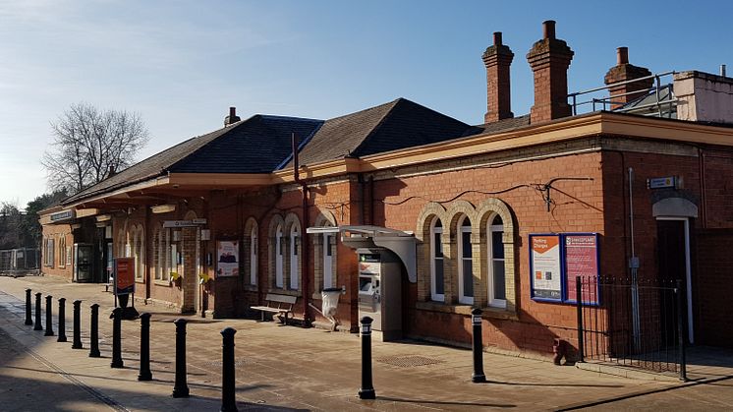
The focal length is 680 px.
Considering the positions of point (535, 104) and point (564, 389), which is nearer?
point (564, 389)

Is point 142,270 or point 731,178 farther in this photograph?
point 142,270

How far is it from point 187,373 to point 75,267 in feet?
99.4

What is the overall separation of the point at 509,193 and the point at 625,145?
222 cm

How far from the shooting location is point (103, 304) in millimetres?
25172

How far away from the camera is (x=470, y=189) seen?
13.2 meters

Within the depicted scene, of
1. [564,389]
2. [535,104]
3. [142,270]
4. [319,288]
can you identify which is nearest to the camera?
[564,389]

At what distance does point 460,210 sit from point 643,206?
3447mm

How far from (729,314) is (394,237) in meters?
6.36

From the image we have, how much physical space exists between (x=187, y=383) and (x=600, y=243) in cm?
678

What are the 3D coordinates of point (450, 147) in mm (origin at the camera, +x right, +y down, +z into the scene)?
(1676, -1157, 13492)

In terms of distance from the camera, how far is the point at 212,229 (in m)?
20.3

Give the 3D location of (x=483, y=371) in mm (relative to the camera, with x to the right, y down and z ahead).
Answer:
(1842, 2590, 10609)

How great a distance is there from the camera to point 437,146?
13805 mm

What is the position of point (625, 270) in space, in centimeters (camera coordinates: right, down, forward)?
(419, 105, 1095)

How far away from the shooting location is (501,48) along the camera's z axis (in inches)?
827

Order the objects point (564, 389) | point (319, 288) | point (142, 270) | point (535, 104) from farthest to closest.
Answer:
point (142, 270), point (319, 288), point (535, 104), point (564, 389)

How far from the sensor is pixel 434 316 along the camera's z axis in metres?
14.0

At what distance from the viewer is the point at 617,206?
35.8 ft

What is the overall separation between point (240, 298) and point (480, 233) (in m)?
9.75

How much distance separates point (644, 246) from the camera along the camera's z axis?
11219 millimetres

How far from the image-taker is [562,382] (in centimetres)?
970

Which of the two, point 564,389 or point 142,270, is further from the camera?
point 142,270
